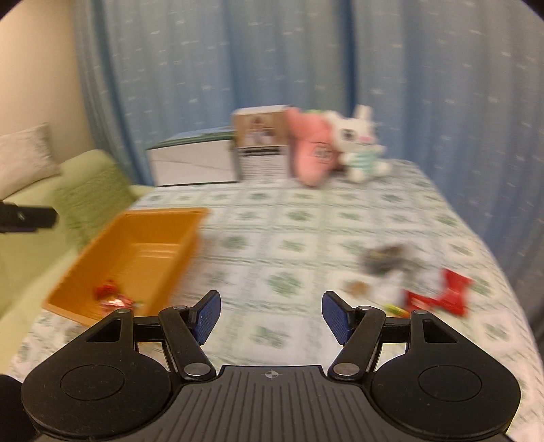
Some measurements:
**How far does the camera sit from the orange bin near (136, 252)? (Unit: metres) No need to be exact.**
0.46

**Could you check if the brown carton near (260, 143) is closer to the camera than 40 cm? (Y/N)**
N

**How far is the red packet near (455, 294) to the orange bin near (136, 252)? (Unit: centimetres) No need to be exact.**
55

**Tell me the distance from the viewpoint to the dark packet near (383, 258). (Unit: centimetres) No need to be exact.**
33

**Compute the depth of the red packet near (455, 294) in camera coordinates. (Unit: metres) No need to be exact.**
0.26

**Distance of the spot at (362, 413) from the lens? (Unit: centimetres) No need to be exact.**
4

